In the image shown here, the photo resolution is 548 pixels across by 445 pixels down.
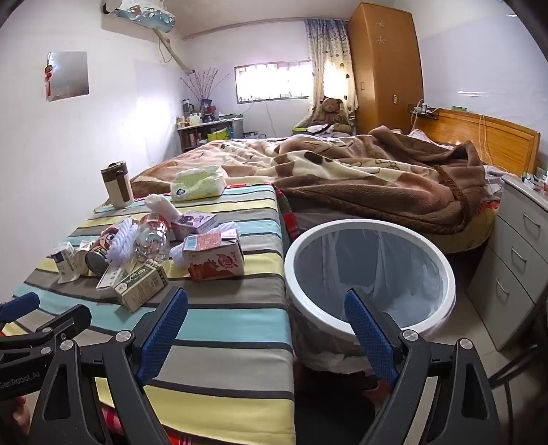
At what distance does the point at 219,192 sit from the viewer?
1.752ft

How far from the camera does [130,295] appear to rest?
214 millimetres

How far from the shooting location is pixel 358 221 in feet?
1.196

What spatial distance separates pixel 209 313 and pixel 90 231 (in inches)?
18.32

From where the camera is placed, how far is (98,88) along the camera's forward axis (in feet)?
3.449

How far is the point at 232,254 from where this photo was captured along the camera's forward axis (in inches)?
10.18

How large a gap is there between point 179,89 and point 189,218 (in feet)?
8.950

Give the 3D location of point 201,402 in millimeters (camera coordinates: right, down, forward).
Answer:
(-58, 147, 131)

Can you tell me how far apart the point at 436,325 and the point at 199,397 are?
0.232 metres

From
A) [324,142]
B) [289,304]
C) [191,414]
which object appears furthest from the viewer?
[324,142]

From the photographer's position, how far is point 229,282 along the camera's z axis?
26.6 cm

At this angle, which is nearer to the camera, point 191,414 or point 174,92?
point 191,414

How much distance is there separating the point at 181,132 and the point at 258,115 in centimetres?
98.4

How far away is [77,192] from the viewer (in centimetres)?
104.1

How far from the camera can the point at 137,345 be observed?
0.202 feet

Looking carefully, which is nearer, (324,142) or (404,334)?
(404,334)

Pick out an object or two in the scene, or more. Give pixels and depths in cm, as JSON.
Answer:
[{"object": "white-rimmed bin", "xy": [370, 277], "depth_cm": 38.7}, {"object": "brown blanket", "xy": [359, 176], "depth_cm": 75.4}]

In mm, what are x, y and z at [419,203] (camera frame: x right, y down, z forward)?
(455, -65, 587)
